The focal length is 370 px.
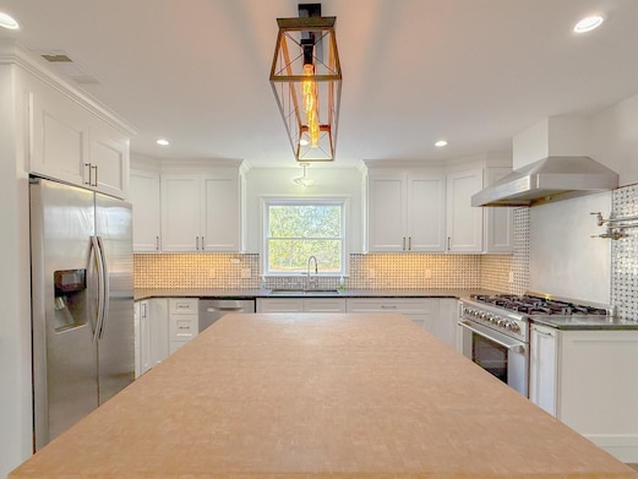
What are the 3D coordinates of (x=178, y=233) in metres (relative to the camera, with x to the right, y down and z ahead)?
(-1.60, -0.06, 4.21)

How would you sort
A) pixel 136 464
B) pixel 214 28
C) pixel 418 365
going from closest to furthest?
pixel 136 464 → pixel 418 365 → pixel 214 28

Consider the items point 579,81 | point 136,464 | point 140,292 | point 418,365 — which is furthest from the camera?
point 140,292

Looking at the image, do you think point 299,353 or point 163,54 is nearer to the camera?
point 299,353

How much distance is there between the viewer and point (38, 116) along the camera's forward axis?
214cm

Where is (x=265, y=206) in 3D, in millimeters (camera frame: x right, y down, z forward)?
(-676, -405, 4670)

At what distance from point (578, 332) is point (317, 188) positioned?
10.2 feet

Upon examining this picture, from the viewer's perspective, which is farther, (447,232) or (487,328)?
(447,232)

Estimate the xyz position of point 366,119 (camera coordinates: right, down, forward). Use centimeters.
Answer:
(37, -94, 298)

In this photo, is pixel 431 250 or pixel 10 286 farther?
pixel 431 250

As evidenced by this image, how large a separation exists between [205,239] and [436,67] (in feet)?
9.86

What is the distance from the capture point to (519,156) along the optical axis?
337cm

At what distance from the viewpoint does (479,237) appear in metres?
4.08

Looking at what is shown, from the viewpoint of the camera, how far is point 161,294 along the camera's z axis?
12.9ft

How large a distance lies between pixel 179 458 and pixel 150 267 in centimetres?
426

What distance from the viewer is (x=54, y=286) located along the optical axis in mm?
2125

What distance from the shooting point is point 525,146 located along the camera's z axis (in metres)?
3.27

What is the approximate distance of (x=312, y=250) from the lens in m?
4.68

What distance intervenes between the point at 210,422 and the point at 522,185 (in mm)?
2724

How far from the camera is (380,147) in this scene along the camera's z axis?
378 centimetres

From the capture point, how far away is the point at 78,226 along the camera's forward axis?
7.69ft

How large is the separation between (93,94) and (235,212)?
1.93m

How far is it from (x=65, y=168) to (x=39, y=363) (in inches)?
46.9
